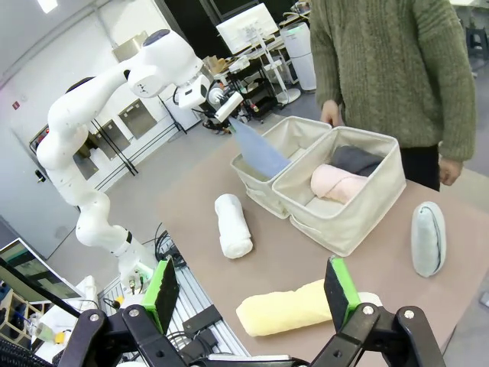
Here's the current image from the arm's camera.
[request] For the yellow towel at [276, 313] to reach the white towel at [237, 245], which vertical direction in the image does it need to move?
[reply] Up
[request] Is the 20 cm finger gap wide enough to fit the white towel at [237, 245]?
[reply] Yes
